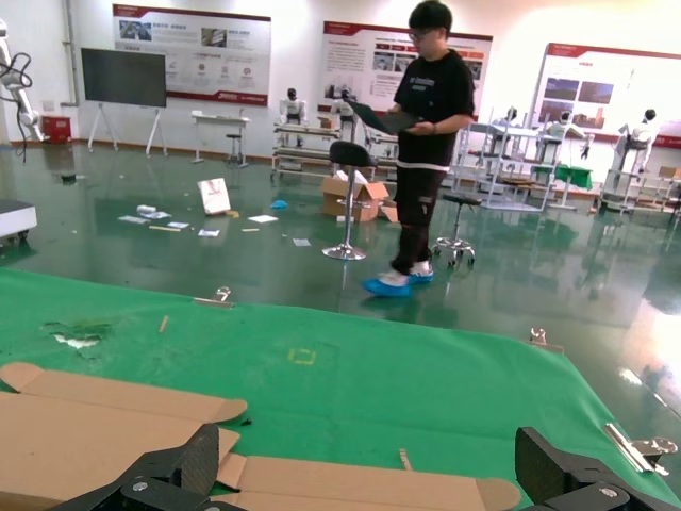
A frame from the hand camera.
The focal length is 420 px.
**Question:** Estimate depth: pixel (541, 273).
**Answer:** The z-distance from the camera to pixel (541, 273) is 118.9 in.

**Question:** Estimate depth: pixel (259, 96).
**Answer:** The z-distance from the camera to pixel (259, 96) is 196.5 in.

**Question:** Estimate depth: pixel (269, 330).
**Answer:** The z-distance from the camera to pixel (269, 330) is 26.9 in.

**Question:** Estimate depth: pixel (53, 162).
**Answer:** The z-distance from the camera to pixel (53, 162) is 186.7 in.

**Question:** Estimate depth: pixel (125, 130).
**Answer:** The z-distance from the camera to pixel (125, 130) is 207.0 in.

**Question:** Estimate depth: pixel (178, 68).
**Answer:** The z-distance from the camera to pixel (178, 68) is 194.0 in.

